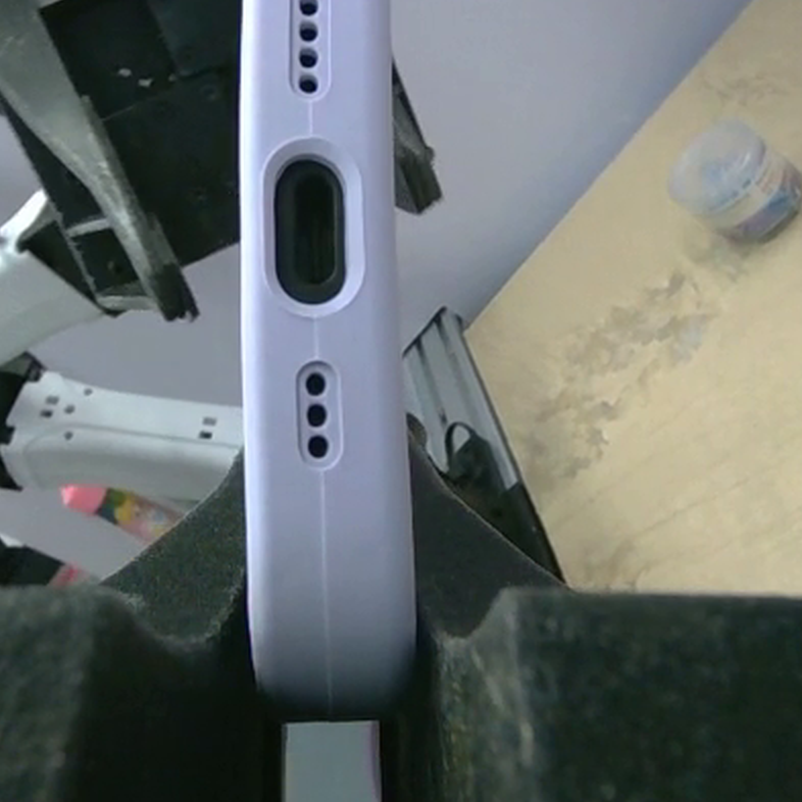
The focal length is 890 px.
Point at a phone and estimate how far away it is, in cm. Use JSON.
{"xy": [323, 390], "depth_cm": 7.4}
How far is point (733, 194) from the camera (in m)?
0.51
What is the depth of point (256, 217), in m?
0.08
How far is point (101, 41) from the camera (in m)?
0.26
